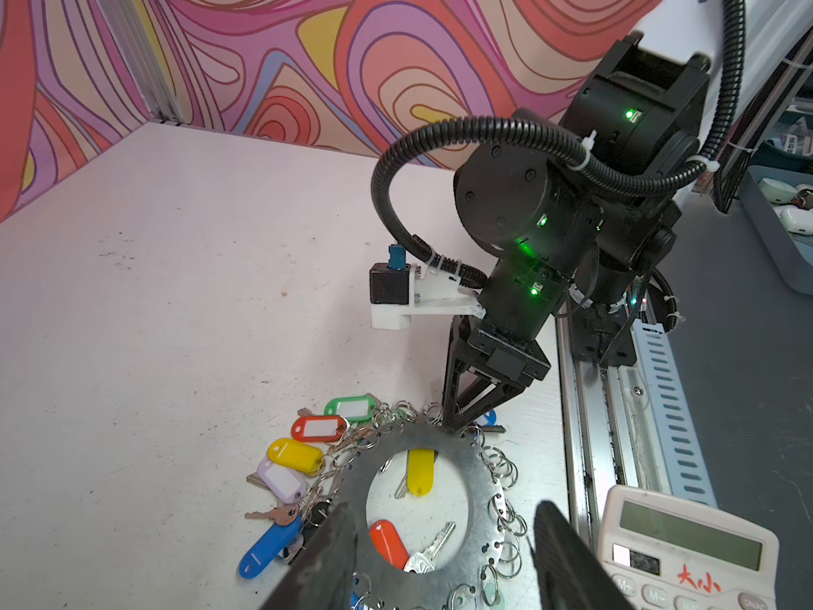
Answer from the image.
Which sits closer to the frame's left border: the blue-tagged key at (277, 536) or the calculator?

the blue-tagged key

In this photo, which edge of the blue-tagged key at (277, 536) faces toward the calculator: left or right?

right

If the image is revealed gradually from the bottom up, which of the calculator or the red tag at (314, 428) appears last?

the red tag

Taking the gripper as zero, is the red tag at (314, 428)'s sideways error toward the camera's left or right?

left

